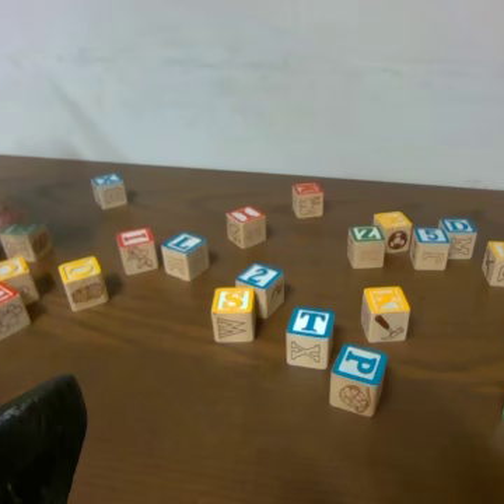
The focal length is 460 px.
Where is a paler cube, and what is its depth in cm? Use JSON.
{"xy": [311, 321], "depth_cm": 31.7}
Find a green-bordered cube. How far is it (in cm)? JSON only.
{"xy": [364, 235], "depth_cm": 42.2}
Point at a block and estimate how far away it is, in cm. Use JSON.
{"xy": [359, 368], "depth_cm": 28.1}
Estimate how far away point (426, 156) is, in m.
0.583
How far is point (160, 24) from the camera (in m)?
0.550
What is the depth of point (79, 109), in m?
0.624
